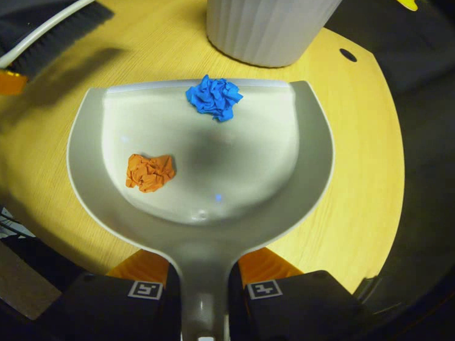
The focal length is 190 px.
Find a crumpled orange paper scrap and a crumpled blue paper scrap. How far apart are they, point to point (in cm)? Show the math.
Crumpled orange paper scrap: at (150, 172), depth ≈ 15.9 cm
Crumpled blue paper scrap: at (214, 97), depth ≈ 17.0 cm
Offset across the image ≈ 9.3 cm
Depth offset = 17.0 - 15.9 = 1.1 cm
Distance = sqrt(offset across the image^2 + depth offset^2) = sqrt(9.3^2 + 1.1^2) = 9.4 cm
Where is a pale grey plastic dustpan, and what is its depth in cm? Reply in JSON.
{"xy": [201, 218], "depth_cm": 14.5}
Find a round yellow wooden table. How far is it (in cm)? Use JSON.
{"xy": [360, 133], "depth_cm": 24.8}
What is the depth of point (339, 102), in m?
0.270
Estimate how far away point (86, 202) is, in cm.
10.8
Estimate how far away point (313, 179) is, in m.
0.124
